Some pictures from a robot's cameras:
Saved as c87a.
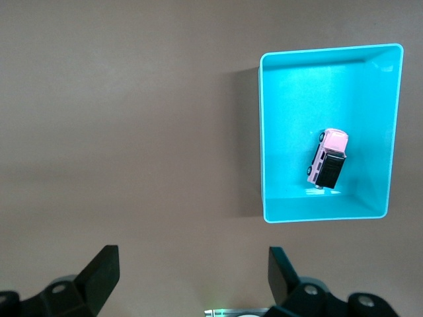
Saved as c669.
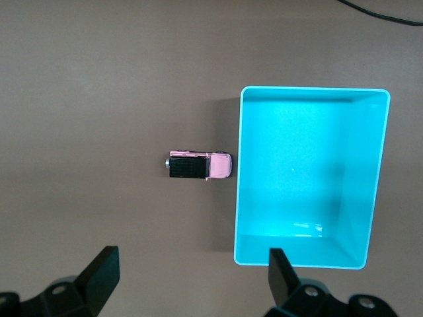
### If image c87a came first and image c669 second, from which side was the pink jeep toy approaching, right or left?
right

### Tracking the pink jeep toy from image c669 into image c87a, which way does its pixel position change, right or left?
right

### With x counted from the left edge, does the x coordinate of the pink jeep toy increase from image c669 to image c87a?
yes

